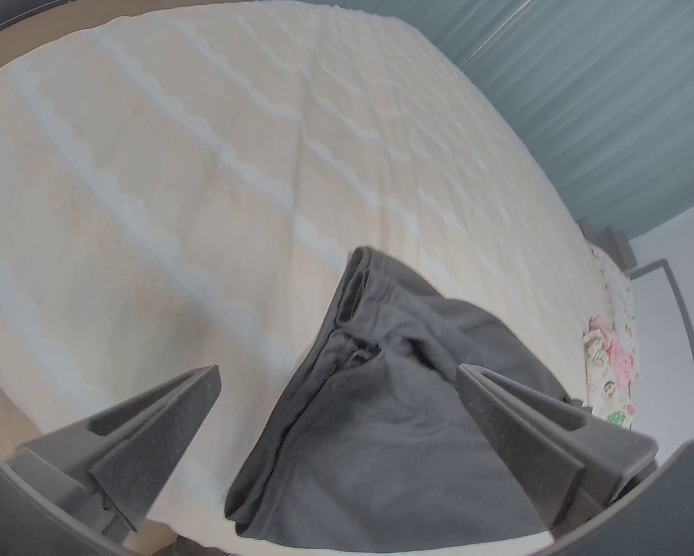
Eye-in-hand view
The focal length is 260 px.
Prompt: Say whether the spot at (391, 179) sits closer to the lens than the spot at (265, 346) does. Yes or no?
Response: no

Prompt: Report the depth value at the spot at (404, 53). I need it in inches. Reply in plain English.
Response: It's about 19.5 in away.

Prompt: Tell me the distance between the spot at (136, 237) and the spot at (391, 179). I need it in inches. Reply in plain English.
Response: About 8.6 in.

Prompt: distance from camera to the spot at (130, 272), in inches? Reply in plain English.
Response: The depth is 4.1 in.

